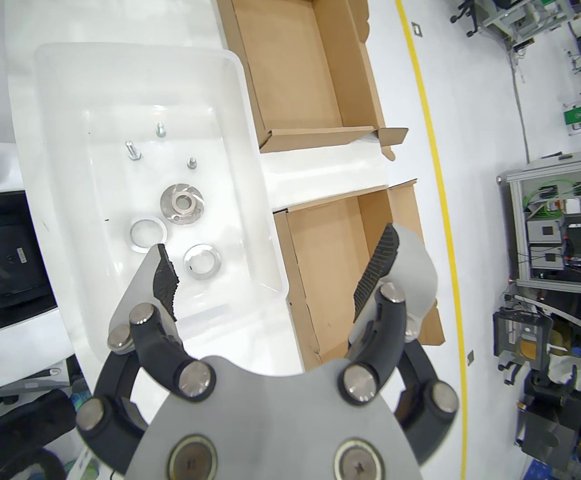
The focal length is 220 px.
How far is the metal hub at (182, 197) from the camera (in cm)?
29.9
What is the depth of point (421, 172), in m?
1.66
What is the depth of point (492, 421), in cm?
222.0
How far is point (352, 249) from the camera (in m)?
0.44
